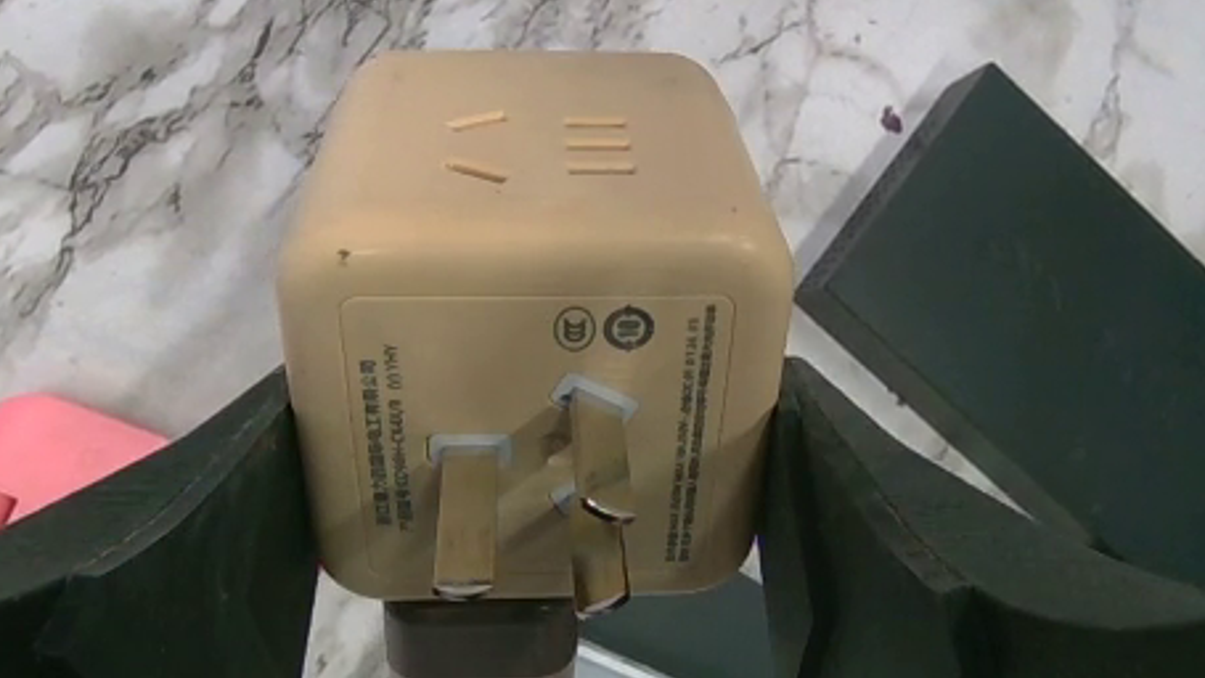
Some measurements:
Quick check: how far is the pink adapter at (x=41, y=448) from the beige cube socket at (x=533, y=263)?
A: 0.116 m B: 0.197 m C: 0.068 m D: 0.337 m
B
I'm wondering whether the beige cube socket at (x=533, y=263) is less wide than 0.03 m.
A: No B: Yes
A
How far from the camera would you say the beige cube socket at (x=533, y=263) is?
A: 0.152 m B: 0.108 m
B
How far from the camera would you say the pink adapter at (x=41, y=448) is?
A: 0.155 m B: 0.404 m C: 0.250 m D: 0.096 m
C
